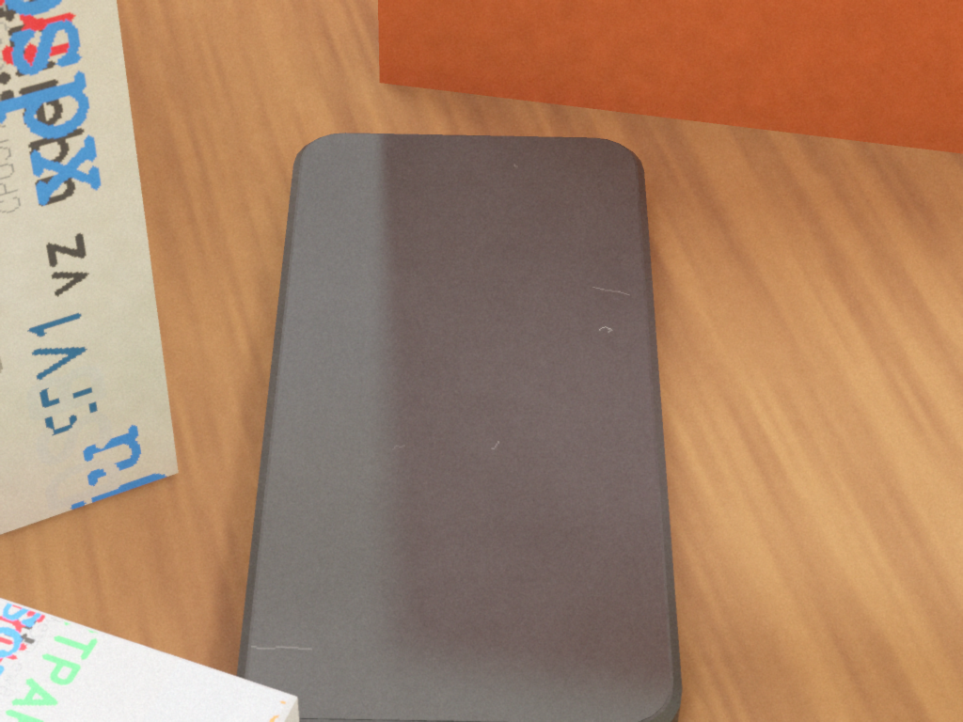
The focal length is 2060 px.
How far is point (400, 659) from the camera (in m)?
0.32
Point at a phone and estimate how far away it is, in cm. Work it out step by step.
Position in the image: (465, 440)
Endpoints: (264, 427), (662, 427)
Size in the image = 662 - 264 = 398 px
Physical size ~ 6.9 cm
Depth = focal length * physical size / size in the image = 2060 * 6.9 / 398 = 35.7 cm
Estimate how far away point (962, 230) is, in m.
0.41
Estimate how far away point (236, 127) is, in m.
0.42
